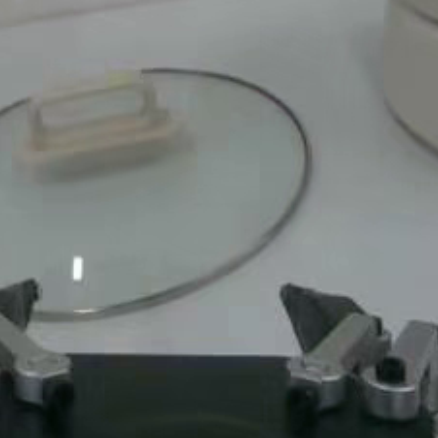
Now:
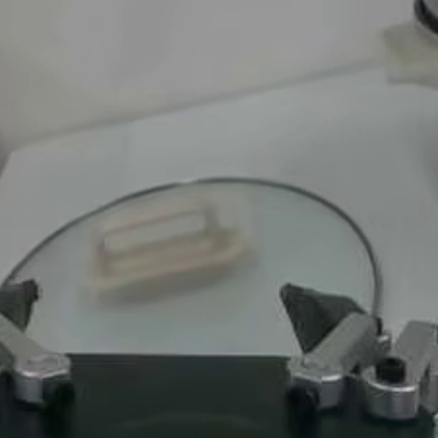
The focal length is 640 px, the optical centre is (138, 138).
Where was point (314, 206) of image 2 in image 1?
[254, 96]
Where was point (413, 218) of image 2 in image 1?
[348, 109]
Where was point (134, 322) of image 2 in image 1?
[67, 194]
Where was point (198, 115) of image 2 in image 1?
[147, 11]
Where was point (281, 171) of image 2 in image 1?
[225, 65]
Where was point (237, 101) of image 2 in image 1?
[187, 0]
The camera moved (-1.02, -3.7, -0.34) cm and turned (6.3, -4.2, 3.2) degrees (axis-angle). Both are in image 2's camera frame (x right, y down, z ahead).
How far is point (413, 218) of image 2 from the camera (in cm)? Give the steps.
Match in image 1: (348, 109)
Lens distortion: small
With the camera's turn undone = (348, 109) rotated by (-6.3, 4.2, -3.2) degrees = (401, 166)
Parallax in y = 166 - 218 = -52 px
Pixels from centre = 166 - 138 = 28 px
Depth = (focal length * move down - pixels from centre * move ahead) / parallax = (640 * (-3.7) - 28 * (-0.34)) / (-52) = (-2368 - (-9.52)) / (-52) = -2358.48 / (-52) = 45.4 cm
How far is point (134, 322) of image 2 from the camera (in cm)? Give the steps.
Match in image 1: (67, 194)
Lens distortion: small
With the camera's turn undone = (67, 194) rotated by (-6.3, 4.2, -3.2) degrees = (119, 268)
Parallax in y = 268 - 322 = -54 px
Pixels from centre = 268 - 138 = 130 px
Depth = (focal length * move down - pixels from centre * move ahead) / parallax = (640 * (-3.7) - 130 * (-0.34)) / (-54) = (-2368 - (-44.2)) / (-54) = -2323.8 / (-54) = 43.0 cm
